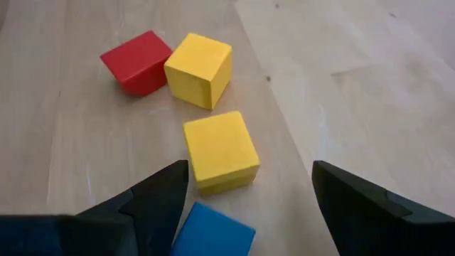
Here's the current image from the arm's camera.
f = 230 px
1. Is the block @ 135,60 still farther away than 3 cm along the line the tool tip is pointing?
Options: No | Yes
Yes
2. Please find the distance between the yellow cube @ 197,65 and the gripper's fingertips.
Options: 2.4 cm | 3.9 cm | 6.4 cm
6.4 cm
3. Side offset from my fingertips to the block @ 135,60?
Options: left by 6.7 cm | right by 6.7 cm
left by 6.7 cm
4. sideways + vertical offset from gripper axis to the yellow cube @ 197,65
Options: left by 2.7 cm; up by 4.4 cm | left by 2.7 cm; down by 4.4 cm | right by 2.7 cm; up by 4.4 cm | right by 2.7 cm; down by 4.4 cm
left by 2.7 cm; up by 4.4 cm
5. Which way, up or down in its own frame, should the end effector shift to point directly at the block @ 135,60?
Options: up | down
up
